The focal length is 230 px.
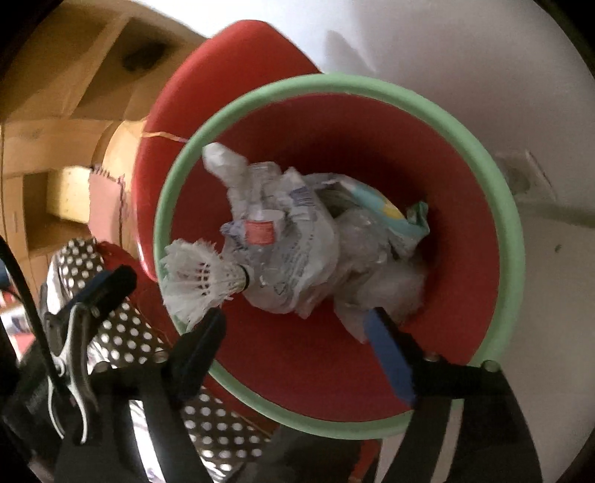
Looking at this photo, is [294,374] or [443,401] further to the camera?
[294,374]

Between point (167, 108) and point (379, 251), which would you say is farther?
point (379, 251)

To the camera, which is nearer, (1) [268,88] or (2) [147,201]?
(1) [268,88]

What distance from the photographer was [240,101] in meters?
0.122

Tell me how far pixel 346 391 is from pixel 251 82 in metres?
0.270

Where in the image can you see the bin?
[513,230]

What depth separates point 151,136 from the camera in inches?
5.70

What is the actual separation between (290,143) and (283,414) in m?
0.209

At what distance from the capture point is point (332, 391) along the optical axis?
16.1cm

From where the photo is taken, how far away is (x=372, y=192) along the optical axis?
175mm

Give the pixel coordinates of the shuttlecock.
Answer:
(201, 279)

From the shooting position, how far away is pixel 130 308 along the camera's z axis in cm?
61.0

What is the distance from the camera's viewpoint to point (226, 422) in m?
0.507

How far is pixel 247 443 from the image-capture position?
0.488 m

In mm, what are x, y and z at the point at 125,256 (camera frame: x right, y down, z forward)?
(-723, 32, 771)

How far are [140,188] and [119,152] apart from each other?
3.920 feet

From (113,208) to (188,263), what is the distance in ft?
4.200

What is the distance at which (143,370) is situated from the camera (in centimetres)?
6.0

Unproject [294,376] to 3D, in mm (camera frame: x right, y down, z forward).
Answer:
(-2, 113, 180)
